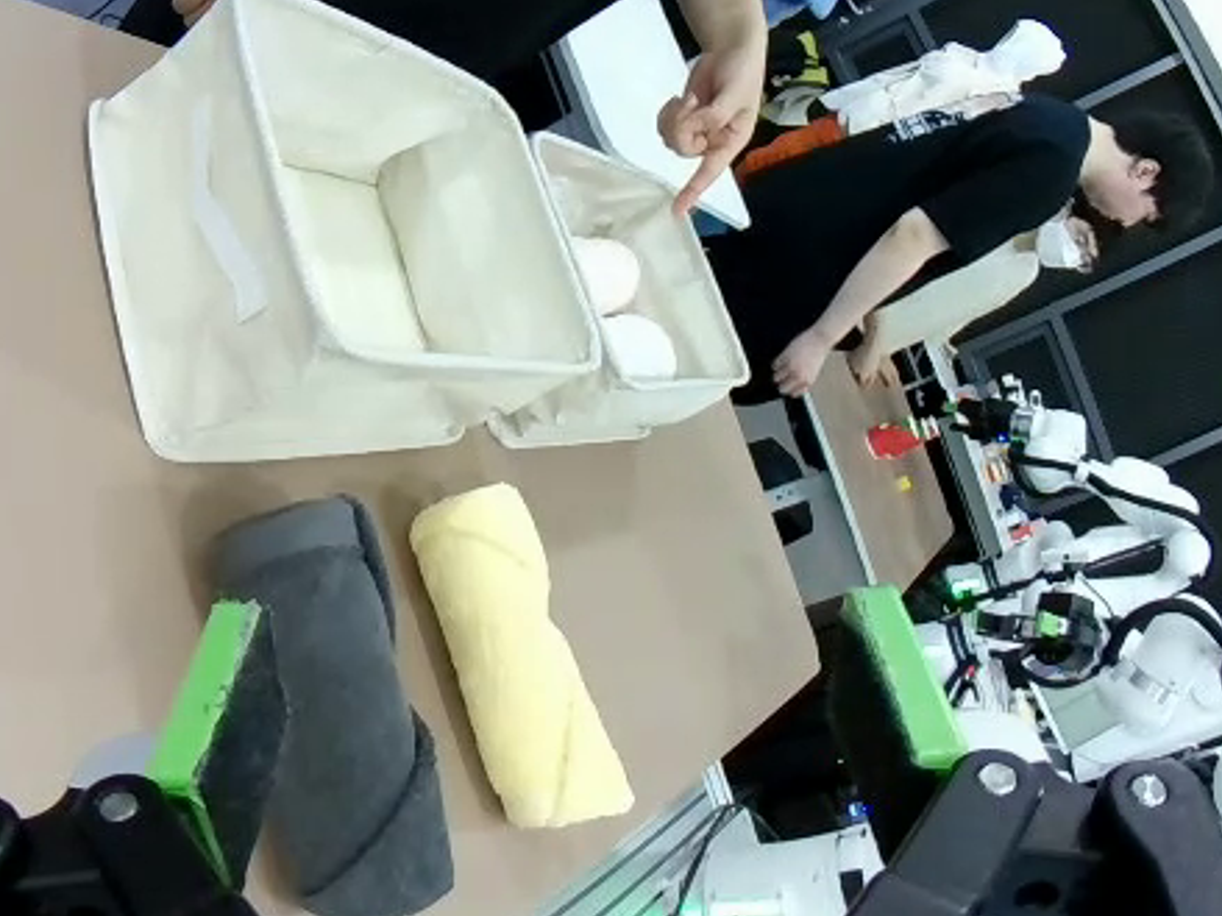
Looking at the yellow towel at x=555, y=769, how wide is it? Tell me briefly.
=> Looks like 7.0 cm.
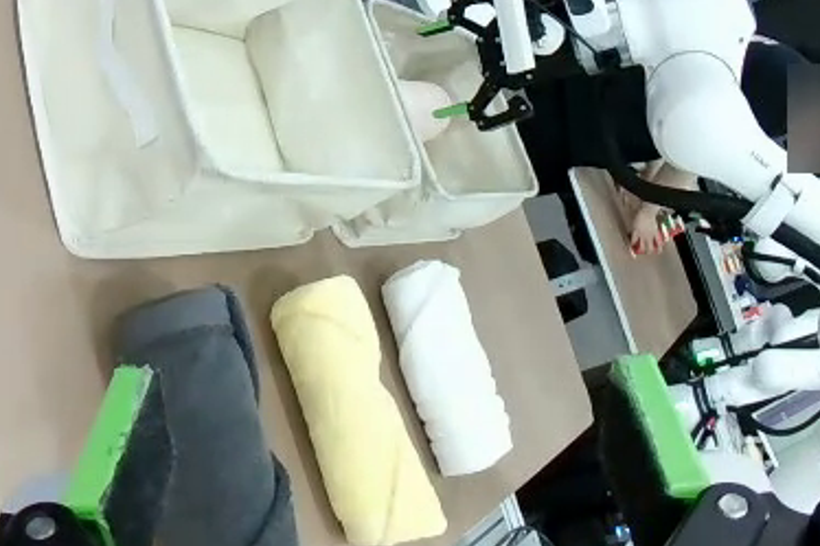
Looking at the white towel at x=443, y=358, how wide is it? Tell me briefly.
=> Looks like 8.4 cm.
